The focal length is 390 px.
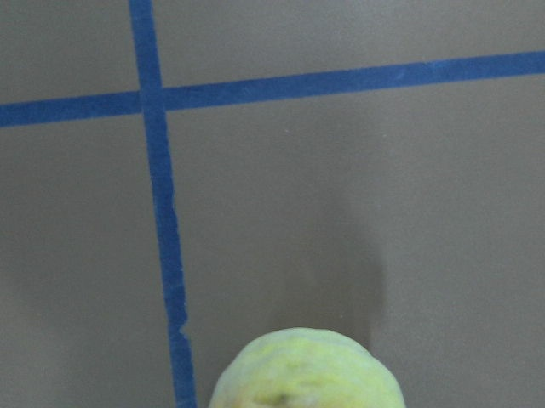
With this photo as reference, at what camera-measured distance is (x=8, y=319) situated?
0.181m

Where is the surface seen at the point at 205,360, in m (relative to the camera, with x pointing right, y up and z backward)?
(-0.031, -0.073, -0.182)

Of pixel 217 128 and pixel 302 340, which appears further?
pixel 217 128

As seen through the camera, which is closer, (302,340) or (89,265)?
(302,340)

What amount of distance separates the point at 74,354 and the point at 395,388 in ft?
0.469

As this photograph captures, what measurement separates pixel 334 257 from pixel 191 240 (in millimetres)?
66

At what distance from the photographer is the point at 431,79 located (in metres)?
0.175

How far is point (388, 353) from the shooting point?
18.2 centimetres

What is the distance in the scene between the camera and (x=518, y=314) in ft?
0.597

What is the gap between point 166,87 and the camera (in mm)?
174

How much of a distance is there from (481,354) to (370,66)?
14.2cm

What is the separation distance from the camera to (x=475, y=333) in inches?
7.17

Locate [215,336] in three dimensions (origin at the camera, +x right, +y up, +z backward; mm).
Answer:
(-27, -62, -181)

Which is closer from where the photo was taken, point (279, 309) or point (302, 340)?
point (302, 340)

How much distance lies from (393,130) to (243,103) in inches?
2.68

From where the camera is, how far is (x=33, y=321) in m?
0.181

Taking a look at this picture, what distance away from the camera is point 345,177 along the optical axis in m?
0.177

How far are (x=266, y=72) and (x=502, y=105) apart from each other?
0.350ft

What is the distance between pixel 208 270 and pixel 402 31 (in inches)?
5.43

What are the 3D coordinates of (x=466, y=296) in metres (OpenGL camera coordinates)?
(0.089, -0.043, -0.181)

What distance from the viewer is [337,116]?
0.175 m
